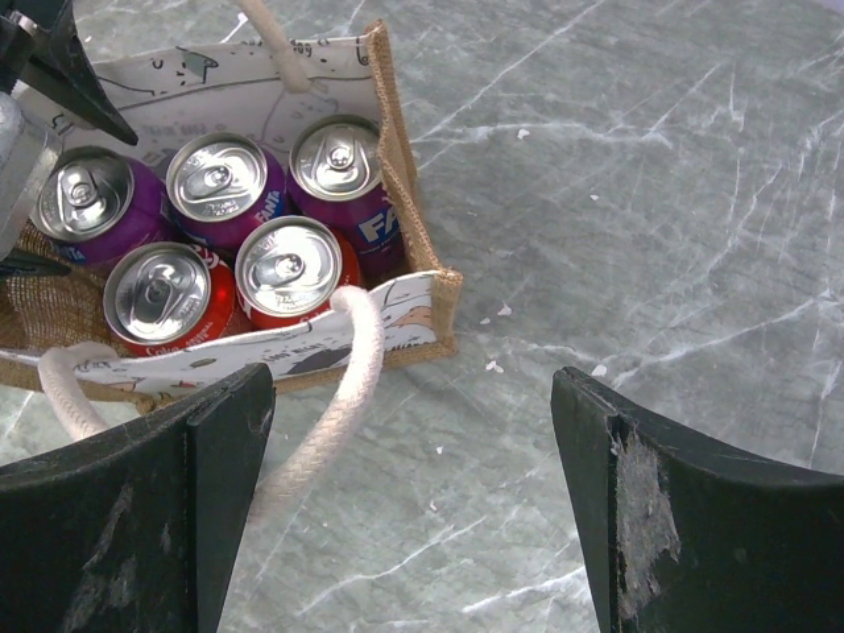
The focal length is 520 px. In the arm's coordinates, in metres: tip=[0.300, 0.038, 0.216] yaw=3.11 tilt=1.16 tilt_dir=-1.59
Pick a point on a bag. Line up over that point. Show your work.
Bag: at (177, 95)
Spot straight below the gripper: (432, 423)
Offset right in the image ≈ -0.131 m
Offset up in the image ≈ 0.154 m
Image right, in the arm's axes = (cos(yaw), sin(yaw)) = (cos(3.11), sin(3.11)) = (-1.000, 0.032)
Image up, in the arm's axes = (-sin(yaw), cos(yaw)) = (-0.032, -1.000)
Move = offset right × image right + offset up × image up = -0.131 × (-1.000, 0.032) + 0.154 × (-0.032, -1.000) = (0.126, -0.158) m
Target = tip + move = (0.300, 0.038) + (0.126, -0.158) = (0.426, -0.120) m
Length of the move = √(0.126² + (-0.158)²) = 0.202 m
Lined up already (within 0.02 m)? 0.202 ≥ 0.02, so no
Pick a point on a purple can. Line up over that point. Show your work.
Purple can: at (103, 205)
Spot straight below the gripper: (432, 423)
Offset right in the image ≈ -0.167 m
Offset up in the image ≈ 0.098 m
Image right, in the arm's axes = (cos(yaw), sin(yaw)) = (cos(3.11), sin(3.11)) = (-1.000, 0.032)
Image up, in the arm's axes = (-sin(yaw), cos(yaw)) = (-0.032, -1.000)
Move = offset right × image right + offset up × image up = -0.167 × (-1.000, 0.032) + 0.098 × (-0.032, -1.000) = (0.164, -0.103) m
Target = tip + move = (0.300, 0.038) + (0.164, -0.103) = (0.464, -0.065) m
Length of the move = √(0.164² + (-0.103)²) = 0.194 m
Lined up already (within 0.02 m)? 0.194 ≥ 0.02, so no
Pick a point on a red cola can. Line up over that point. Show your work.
Red cola can: at (172, 293)
Spot straight below the gripper: (432, 423)
Offset right in the image ≈ -0.129 m
Offset up in the image ≈ 0.054 m
Image right, in the arm's axes = (cos(yaw), sin(yaw)) = (cos(3.11), sin(3.11)) = (-1.000, 0.032)
Image up, in the arm's axes = (-sin(yaw), cos(yaw)) = (-0.032, -1.000)
Move = offset right × image right + offset up × image up = -0.129 × (-1.000, 0.032) + 0.054 × (-0.032, -1.000) = (0.127, -0.058) m
Target = tip + move = (0.300, 0.038) + (0.127, -0.058) = (0.427, -0.020) m
Length of the move = √(0.127² + (-0.058)²) = 0.140 m
Lined up already (within 0.02 m)? 0.140 ≥ 0.02, so no
